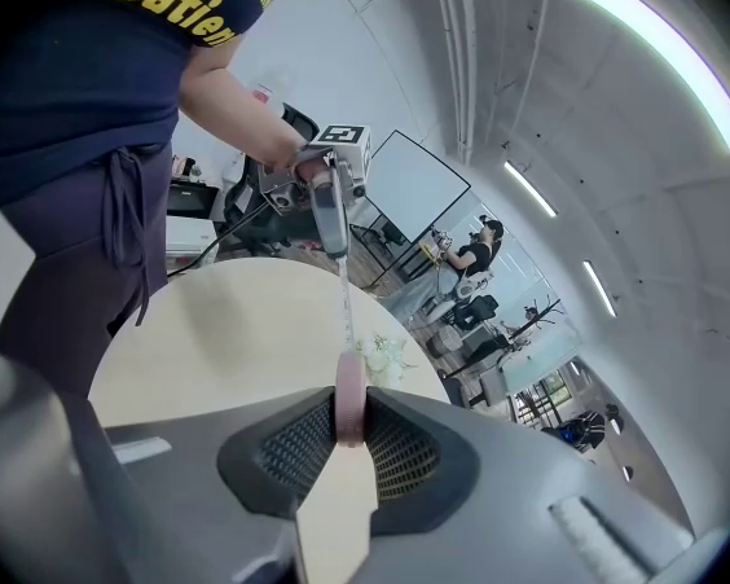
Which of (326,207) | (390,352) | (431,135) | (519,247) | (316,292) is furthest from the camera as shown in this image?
(519,247)

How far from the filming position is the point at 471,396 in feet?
9.30

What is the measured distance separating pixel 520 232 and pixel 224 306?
16.497ft

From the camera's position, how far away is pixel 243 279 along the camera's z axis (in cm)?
42.7

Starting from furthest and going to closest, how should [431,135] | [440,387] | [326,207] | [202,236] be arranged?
[431,135], [202,236], [440,387], [326,207]

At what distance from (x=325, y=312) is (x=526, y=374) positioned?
570.4 cm

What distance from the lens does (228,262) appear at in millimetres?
417

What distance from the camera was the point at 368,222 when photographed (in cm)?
402.3

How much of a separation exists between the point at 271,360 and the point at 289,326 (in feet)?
0.33

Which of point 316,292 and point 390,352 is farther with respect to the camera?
point 316,292

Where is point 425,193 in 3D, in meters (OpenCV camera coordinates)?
(0.678, -1.095, 2.011)

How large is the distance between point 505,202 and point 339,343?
15.711 feet

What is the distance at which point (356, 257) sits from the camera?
3102mm

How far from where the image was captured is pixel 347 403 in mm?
92

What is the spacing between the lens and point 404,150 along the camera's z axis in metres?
2.01

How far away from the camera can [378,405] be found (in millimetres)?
88

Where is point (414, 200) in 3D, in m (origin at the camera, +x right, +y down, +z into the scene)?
(0.570, -1.040, 2.074)

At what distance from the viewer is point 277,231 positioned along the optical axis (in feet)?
3.89

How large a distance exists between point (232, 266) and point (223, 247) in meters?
1.16

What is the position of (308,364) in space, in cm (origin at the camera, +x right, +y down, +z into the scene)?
(-12.4, 16.1, 40.9)

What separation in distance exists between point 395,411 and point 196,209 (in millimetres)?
1529

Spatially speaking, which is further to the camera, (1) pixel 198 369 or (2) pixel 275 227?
(2) pixel 275 227

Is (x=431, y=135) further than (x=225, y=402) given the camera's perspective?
Yes
